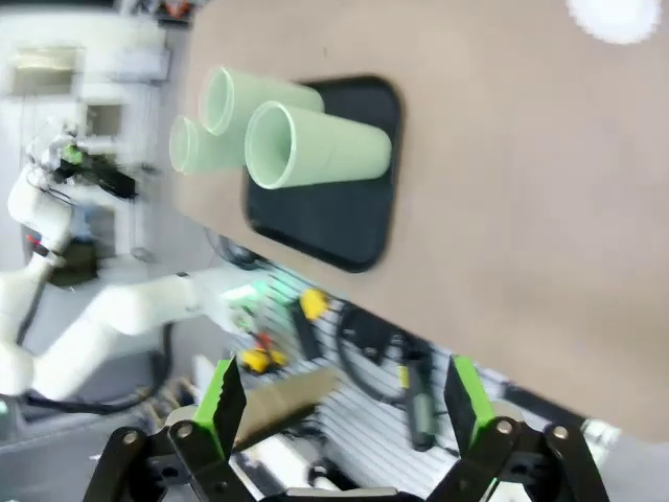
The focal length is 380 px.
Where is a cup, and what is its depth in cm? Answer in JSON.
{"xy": [296, 146], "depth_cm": 33.4}
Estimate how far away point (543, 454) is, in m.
0.085
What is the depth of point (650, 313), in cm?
25.9
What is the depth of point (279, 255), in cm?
65.0
